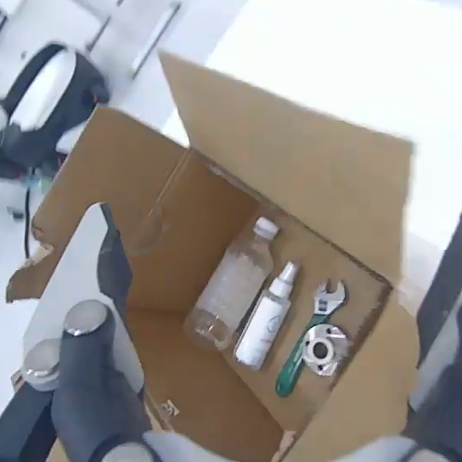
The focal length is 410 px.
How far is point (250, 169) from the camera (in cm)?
38.1
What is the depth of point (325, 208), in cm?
31.6
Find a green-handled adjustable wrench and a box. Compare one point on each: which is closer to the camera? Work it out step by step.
Green-handled adjustable wrench: at (327, 301), depth ≈ 48.5 cm
Box: at (331, 179), depth ≈ 28.8 cm
Compare the depths: 28.8 < 48.5
Closer to the camera: box
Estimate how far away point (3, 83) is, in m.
3.03
